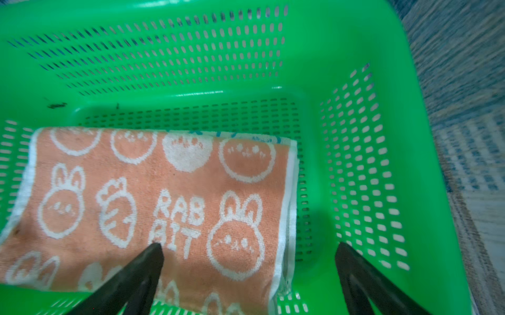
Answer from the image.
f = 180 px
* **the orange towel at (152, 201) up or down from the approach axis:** down
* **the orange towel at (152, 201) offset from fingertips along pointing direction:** 7.4 centimetres
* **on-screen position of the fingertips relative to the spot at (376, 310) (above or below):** above
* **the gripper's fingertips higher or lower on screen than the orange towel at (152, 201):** lower
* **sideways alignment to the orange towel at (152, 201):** left: 9.1 centimetres
